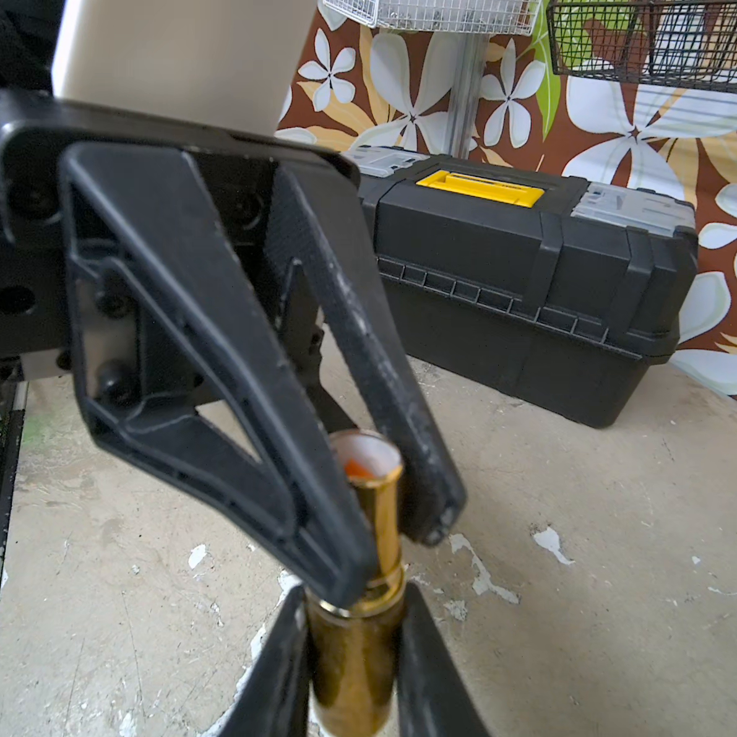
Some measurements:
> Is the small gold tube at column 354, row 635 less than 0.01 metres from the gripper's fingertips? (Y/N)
N.
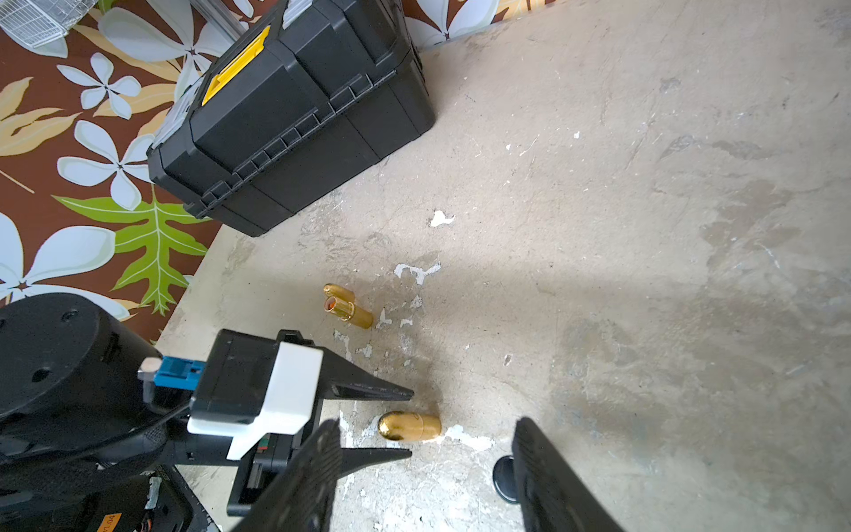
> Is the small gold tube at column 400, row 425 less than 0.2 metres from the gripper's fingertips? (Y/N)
Y.
